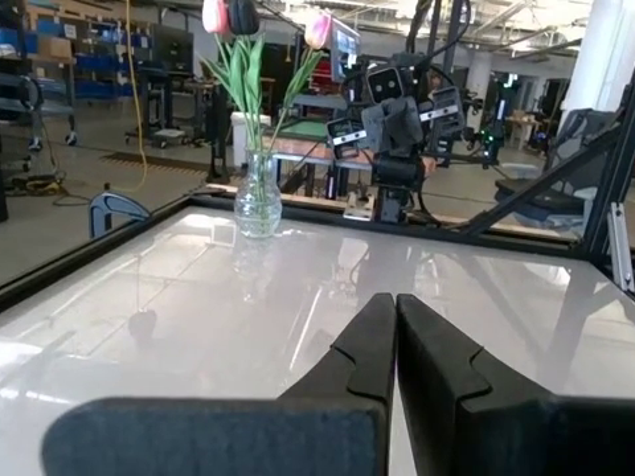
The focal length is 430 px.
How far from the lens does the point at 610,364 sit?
41.2 centimetres

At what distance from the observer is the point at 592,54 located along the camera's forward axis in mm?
2998

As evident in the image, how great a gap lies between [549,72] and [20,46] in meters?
4.86

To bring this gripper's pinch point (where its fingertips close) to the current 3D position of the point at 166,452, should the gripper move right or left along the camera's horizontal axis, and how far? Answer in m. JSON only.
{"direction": "left", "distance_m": 0.033}

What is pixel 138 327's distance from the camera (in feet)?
1.40

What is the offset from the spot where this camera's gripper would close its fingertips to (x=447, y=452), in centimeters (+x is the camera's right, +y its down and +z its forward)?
(-0.1, 1.2, -4.6)

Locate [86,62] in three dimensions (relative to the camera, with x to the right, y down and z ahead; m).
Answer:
(-2.630, -2.011, 5.167)

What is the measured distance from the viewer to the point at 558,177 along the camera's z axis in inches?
26.20

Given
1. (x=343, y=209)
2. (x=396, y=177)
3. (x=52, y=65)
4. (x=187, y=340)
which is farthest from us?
(x=52, y=65)

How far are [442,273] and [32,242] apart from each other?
2.82 metres

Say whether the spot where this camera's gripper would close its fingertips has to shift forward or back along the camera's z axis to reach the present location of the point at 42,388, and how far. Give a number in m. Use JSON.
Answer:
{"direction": "forward", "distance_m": 0.232}

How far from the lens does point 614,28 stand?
2852 millimetres

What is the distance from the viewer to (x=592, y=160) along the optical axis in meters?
0.65

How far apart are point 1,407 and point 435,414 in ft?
1.18

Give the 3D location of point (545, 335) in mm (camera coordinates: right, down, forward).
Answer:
(257, 110, 458)

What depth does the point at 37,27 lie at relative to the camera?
15.161 ft

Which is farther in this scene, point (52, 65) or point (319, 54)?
point (52, 65)

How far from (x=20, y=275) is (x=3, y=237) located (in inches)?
108.49

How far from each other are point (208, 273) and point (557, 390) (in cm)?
40.6

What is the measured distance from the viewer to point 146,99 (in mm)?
5356

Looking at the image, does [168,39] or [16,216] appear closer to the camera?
[16,216]

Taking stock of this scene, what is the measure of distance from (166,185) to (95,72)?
7.422ft

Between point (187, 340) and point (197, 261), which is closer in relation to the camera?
point (187, 340)

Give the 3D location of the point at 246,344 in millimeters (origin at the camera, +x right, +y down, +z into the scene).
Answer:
(-66, 100, 411)

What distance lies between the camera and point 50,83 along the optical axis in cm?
468.3

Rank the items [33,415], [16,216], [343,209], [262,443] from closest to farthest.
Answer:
[262,443] < [33,415] < [343,209] < [16,216]

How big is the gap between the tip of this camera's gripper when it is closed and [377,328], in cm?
2.8
